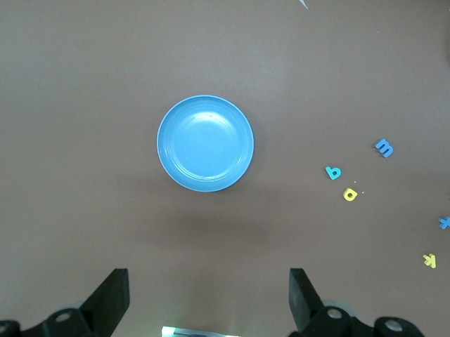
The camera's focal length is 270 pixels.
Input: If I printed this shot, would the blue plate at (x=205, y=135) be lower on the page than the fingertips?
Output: No.
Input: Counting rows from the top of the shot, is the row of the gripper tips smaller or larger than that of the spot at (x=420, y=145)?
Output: The row number is larger for the gripper tips.
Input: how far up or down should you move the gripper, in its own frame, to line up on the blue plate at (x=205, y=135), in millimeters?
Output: The up/down offset of the blue plate at (x=205, y=135) from the tool axis, in the gripper's own frame, is 102 millimetres up.
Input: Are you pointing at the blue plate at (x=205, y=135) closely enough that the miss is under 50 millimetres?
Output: no
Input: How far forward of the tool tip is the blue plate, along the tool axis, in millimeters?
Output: In the gripper's forward direction, the gap from the tips to the blue plate measures 418 millimetres.
